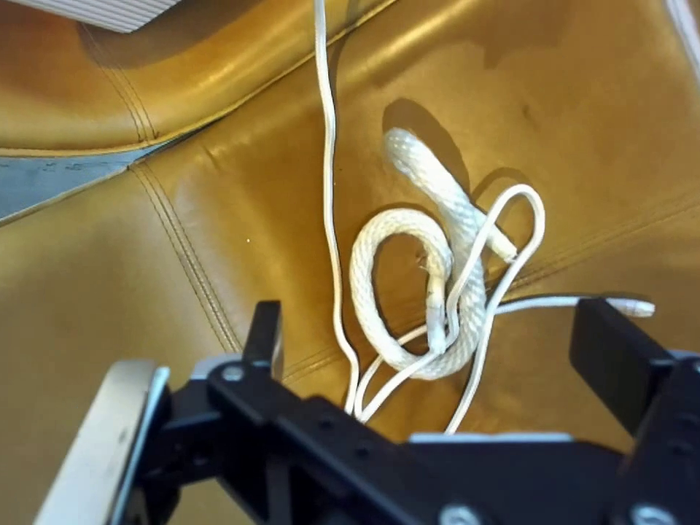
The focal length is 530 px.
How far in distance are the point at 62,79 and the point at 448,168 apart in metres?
0.278

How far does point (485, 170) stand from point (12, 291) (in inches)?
12.51

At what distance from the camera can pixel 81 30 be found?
399 mm

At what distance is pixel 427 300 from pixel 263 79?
211mm

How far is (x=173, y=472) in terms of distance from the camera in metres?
0.108

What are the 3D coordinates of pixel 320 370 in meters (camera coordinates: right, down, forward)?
(-0.025, 0.090, 0.444)

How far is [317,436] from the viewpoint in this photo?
3.49 inches

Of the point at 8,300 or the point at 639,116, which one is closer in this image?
the point at 8,300

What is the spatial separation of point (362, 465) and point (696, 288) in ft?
1.247

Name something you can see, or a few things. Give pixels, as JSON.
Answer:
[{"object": "coiled white braided rope", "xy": [469, 313]}]

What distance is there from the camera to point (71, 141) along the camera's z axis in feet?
1.154

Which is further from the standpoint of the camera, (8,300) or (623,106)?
(623,106)

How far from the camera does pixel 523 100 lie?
0.380 metres

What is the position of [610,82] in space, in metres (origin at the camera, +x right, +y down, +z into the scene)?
(0.176, -0.121, 0.367)

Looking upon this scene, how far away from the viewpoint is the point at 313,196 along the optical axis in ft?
1.382

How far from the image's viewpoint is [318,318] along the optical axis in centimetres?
43.9

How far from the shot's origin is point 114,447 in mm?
91

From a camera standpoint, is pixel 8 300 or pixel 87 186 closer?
pixel 8 300
